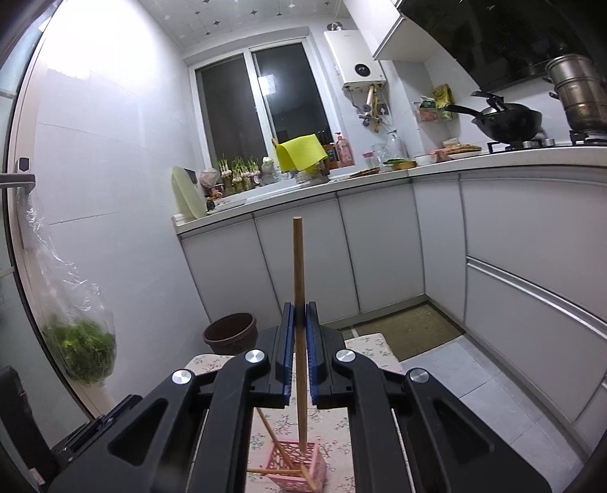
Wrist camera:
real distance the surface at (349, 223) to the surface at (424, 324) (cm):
65.6
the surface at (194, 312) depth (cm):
103.1
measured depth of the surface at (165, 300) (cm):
81.9
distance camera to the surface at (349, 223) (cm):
109.6
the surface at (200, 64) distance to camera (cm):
143.0
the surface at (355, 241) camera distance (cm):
111.5
